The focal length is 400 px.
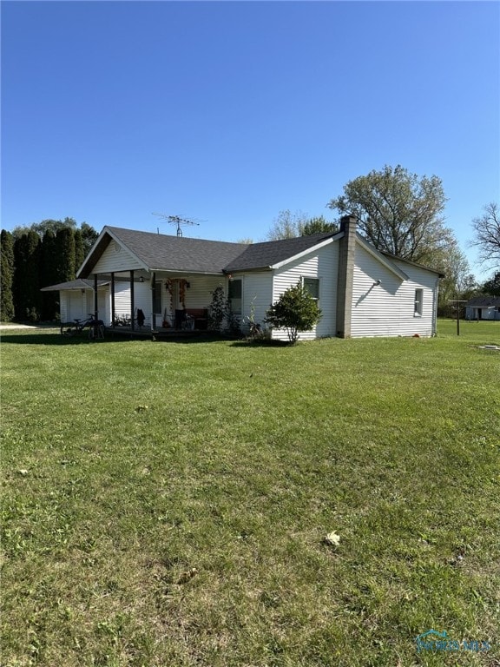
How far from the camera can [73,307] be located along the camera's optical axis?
1130 inches

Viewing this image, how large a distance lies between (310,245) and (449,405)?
1064 cm

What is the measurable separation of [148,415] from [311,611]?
354cm

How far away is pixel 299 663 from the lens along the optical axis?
1.82 m

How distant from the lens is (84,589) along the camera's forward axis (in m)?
2.24

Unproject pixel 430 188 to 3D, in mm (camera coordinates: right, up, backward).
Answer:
(19225, 15444, -42906)

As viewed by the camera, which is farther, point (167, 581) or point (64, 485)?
point (64, 485)

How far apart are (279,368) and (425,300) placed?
561 inches

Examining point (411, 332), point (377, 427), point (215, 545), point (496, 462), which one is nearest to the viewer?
point (215, 545)

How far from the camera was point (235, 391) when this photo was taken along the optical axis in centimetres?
660

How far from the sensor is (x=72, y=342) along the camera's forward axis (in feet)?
46.9

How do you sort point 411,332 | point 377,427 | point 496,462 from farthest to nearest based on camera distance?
1. point 411,332
2. point 377,427
3. point 496,462

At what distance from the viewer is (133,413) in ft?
17.3

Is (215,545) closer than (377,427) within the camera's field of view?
Yes

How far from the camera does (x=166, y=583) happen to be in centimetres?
230

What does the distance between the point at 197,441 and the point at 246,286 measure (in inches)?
461

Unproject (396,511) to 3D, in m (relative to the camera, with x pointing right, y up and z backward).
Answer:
(1.13, -1.38, -3.13)

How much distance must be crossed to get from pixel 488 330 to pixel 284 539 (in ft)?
106

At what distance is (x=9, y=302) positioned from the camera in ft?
98.7

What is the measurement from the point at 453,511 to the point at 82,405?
185 inches

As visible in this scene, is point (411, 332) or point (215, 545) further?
point (411, 332)

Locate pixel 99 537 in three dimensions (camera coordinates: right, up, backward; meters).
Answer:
(-1.01, -1.36, -2.70)

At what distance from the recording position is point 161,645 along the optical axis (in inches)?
74.6
